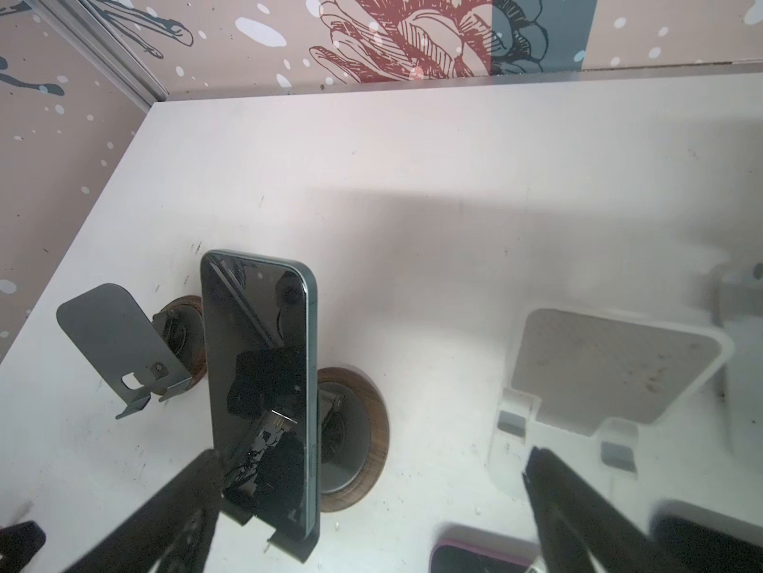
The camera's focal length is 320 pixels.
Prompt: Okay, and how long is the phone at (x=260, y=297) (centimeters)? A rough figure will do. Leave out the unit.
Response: 15

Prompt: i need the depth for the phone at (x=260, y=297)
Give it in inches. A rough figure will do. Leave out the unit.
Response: 6

